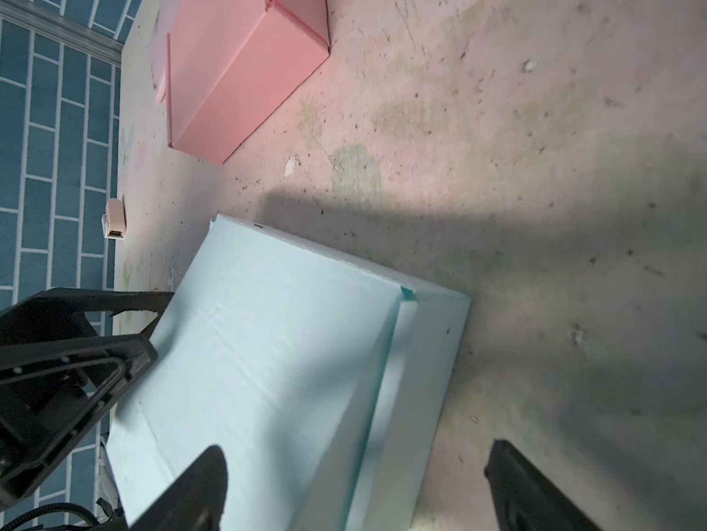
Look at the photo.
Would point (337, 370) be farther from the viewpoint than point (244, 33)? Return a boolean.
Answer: False
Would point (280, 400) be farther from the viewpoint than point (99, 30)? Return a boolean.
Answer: False
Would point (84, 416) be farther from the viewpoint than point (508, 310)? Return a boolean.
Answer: True
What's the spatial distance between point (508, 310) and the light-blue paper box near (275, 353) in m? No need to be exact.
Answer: 0.09
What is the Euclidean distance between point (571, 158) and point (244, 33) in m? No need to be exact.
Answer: 0.18
